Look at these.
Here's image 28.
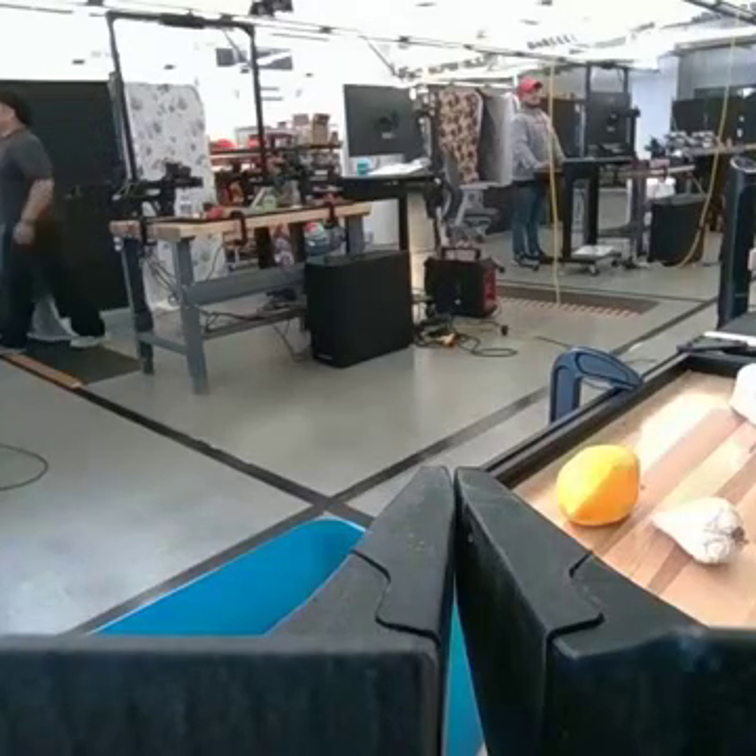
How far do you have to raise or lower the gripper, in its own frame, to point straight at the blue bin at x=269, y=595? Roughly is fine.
I'd say 156mm down.
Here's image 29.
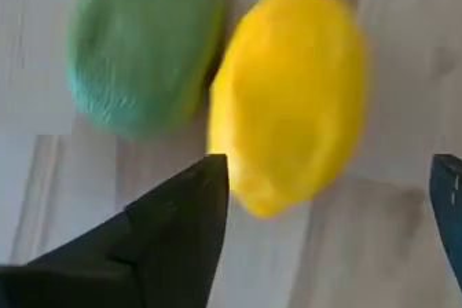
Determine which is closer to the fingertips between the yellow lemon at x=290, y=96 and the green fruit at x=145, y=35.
The nearer one: the yellow lemon.
